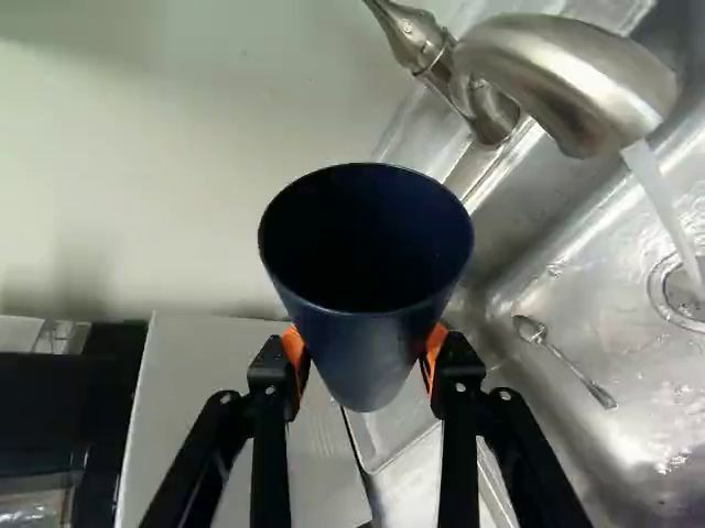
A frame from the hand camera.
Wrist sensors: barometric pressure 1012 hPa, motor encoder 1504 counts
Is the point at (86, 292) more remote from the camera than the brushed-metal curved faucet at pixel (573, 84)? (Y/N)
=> Y
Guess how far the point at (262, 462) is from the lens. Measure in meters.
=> 0.093 m
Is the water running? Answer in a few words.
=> Yes, it is running.
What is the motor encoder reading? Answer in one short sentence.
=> The motor encoder reads 1504 counts.
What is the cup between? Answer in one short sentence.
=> The cup is between the gripper's two fingers.
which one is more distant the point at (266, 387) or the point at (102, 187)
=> the point at (102, 187)
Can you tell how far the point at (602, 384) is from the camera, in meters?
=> 0.382 m
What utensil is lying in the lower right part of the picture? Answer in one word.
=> Spoon
